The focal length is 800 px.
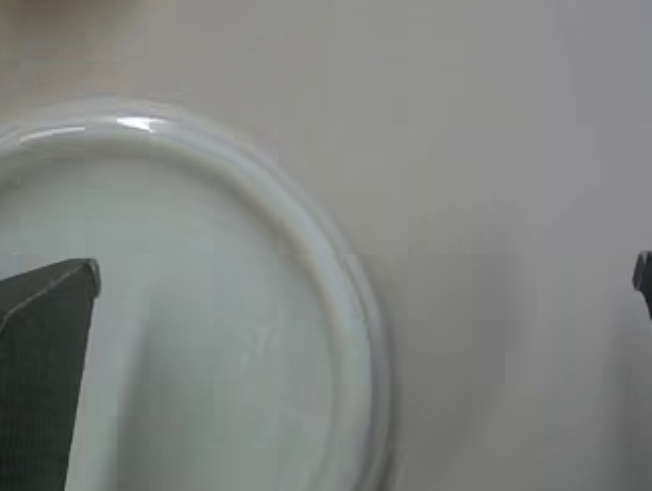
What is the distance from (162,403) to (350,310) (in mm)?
35

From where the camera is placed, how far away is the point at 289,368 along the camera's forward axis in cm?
13.1

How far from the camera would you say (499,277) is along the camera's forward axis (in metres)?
0.131

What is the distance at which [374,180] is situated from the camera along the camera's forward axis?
13.4 centimetres

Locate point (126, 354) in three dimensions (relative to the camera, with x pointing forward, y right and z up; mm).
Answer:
(132, -33, -18)

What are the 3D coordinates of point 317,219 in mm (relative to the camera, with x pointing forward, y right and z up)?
(133, -1, 4)

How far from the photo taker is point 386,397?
0.425 ft

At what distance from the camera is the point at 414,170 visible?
5.28 inches

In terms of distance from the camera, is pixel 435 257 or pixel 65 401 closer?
pixel 65 401

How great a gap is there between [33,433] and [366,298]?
0.215 feet

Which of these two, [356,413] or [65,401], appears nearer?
[65,401]

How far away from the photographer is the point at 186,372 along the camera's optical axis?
0.131 metres

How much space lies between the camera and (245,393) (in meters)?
0.131

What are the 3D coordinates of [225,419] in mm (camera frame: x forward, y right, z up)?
(130, -17, -28)

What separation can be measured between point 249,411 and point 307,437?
0.034 feet

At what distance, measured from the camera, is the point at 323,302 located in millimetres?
132

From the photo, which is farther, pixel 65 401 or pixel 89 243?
pixel 89 243

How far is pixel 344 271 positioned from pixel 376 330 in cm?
1.1

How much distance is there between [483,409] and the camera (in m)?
0.129

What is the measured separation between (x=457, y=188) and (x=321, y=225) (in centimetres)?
2.3

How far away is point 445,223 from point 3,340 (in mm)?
79
